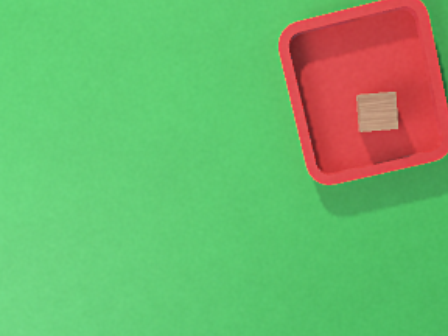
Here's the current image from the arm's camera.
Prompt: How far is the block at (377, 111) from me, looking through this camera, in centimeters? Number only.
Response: 35.8

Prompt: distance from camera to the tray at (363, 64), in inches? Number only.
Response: 15.0

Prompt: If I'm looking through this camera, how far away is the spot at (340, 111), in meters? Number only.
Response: 0.389

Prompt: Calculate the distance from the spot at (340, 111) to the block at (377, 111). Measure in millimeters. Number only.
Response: 36

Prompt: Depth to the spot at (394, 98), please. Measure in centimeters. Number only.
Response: 35.5

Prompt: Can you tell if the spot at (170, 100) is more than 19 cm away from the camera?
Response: yes

